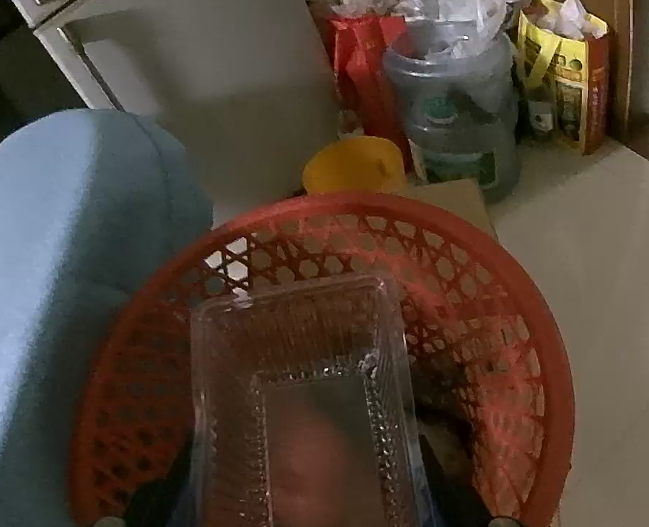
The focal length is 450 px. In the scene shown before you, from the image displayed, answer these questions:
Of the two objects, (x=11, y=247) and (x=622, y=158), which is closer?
(x=11, y=247)

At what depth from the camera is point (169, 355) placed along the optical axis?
10.11 inches

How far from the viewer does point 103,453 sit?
0.653 ft

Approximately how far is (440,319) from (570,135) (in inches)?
38.27

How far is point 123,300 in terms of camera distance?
250 millimetres

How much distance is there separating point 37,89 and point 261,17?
84.0 centimetres

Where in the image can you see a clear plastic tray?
[304,431]

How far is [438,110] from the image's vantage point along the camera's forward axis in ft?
2.639

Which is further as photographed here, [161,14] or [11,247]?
[161,14]

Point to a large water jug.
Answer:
(458, 105)

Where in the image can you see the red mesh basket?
(495, 337)

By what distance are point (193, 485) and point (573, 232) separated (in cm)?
95.3

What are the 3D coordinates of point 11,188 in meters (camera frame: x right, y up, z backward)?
(-0.310, 0.087, -0.361)

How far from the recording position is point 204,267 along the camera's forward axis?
0.865ft

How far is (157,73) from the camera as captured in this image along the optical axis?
794mm

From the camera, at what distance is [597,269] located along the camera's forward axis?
30.38 inches

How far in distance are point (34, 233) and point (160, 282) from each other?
109mm

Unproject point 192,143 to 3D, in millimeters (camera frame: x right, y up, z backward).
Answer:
(-286, 272, -926)

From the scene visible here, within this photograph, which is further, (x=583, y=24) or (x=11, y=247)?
(x=583, y=24)

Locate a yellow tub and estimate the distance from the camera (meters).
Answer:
(351, 168), 0.887 meters

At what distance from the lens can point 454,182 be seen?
0.418 m
